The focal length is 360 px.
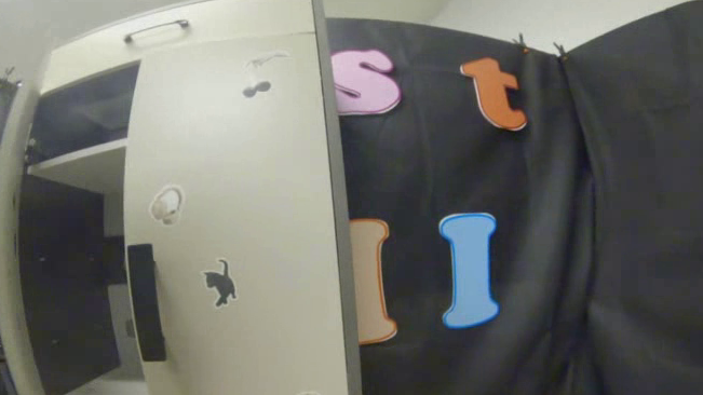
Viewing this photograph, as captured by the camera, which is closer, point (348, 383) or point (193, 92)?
point (348, 383)

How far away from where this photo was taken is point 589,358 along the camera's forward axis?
0.78 meters

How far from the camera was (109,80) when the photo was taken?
0.47 meters

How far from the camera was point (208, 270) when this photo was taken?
0.37 meters

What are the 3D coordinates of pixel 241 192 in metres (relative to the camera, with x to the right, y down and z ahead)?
(-0.129, -0.010, 0.396)

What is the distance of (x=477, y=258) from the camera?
79.9 centimetres

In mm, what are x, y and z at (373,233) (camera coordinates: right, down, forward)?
(48, 91, 765)

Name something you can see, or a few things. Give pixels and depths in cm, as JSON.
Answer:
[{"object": "dark handle", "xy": [146, 300], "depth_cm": 31.6}, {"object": "cat sticker", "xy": [220, 284], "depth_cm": 36.7}, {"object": "cabinet", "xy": [68, 239], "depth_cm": 50.0}]

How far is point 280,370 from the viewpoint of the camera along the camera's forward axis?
1.160ft

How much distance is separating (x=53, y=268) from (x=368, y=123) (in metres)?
0.75

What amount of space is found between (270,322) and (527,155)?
0.84 m

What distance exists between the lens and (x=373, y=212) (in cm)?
77.5

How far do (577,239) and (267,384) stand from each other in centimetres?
91.7

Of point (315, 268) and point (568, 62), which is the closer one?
point (315, 268)

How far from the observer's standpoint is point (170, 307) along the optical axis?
351 millimetres

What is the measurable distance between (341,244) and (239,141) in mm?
192

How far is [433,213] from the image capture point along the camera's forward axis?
80.0 centimetres

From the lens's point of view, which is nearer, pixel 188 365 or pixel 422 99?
pixel 188 365
